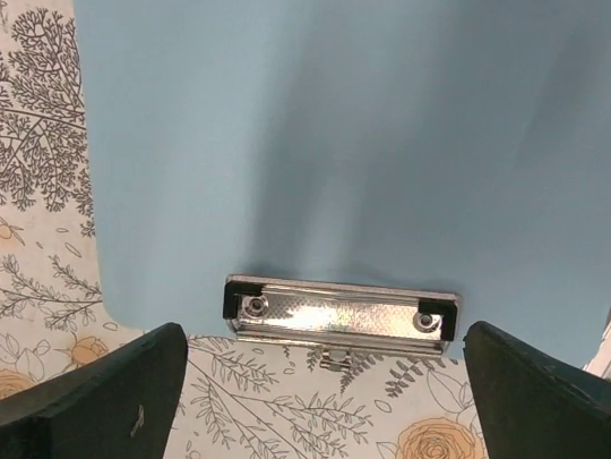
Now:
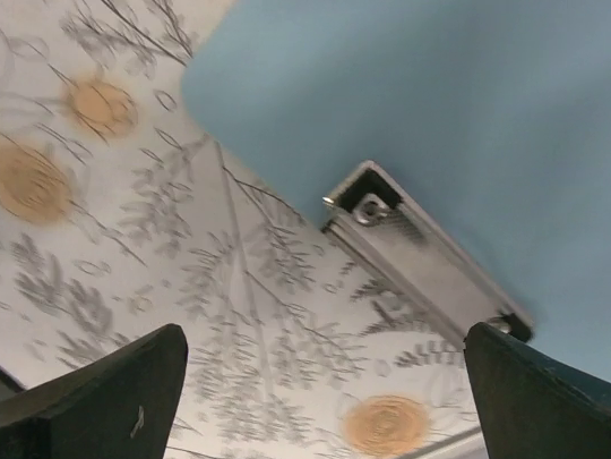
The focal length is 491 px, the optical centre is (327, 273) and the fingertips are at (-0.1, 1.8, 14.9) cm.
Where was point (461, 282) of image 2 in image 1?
[366, 307]
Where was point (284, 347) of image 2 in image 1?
[300, 432]
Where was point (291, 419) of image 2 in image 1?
out of view
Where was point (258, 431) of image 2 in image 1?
out of view
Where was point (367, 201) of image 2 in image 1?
[247, 301]
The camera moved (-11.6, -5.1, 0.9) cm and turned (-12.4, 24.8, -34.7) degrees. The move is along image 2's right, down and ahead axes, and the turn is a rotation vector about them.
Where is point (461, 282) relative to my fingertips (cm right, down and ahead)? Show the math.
Match in image 1: (366, 307)
Lens distortion: small
Without the rotation = (366, 307) rotated by (12.4, -24.8, 34.7) degrees = (163, 154)
Shift in x = 163 - 461 = -298 px
Pixels from centre = 163 - 327 = -164 px
Depth = (focal length * move right - pixels from centre * move ahead) / shift = (491 * (-11.6) - (-164) * 0.9) / (-298) = (-5695.6 - (-147.6)) / (-298) = -5548 / (-298) = 18.6 cm
Right of the camera = (x - centre x) * depth / focal length = (461 - 327) * 18.6 / 491 = 5.1 cm
Down from the camera = (y - centre y) * depth / focal length = (282 - 273) * 18.6 / 491 = 0.3 cm
From the fingertips = (right, down, depth) - fingertips = (5.1, 0.3, 18.6) - (-0.1, 1.8, 14.9) = (5.2, -1.5, 3.7) cm
Between the fingers? no
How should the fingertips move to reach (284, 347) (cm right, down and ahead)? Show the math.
Match in image 1: (300, 432)
Lens distortion: small
Without the rotation = (300, 432) rotated by (12.4, -24.8, 34.7) degrees = (17, 225)
Shift in x = 17 - 284 = -267 px
Pixels from centre = 17 - 327 = -310 px
Depth = (focal length * move right - pixels from centre * move ahead) / shift = (491 * (-11.6) - (-310) * 0.9) / (-267) = (-5695.6 - (-279)) / (-267) = -5416.6 / (-267) = 20.3 cm
Right of the camera = (x - centre x) * depth / focal length = (284 - 327) * 20.3 / 491 = -1.8 cm
Down from the camera = (y - centre y) * depth / focal length = (347 - 273) * 20.3 / 491 = 3.1 cm
From the fingertips = (right, down, depth) - fingertips = (-1.8, 3.1, 20.3) - (-0.1, 1.8, 14.9) = (-1.7, 1.3, 5.4) cm
Between the fingers? no
